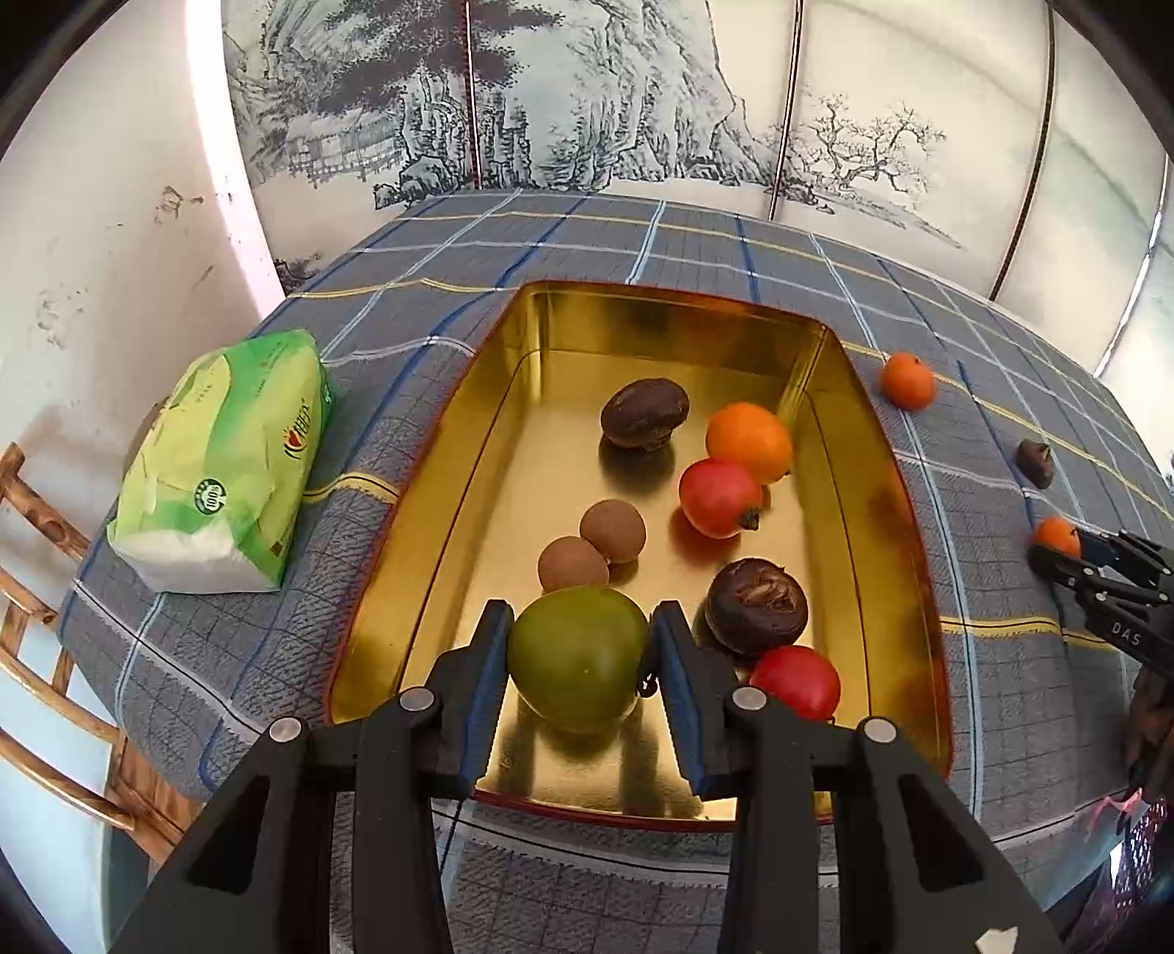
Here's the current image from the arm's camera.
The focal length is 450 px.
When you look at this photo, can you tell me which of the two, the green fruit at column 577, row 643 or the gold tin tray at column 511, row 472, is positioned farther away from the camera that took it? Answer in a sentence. The farther one is the gold tin tray.
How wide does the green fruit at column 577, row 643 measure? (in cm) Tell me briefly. About 3.2 centimeters across.
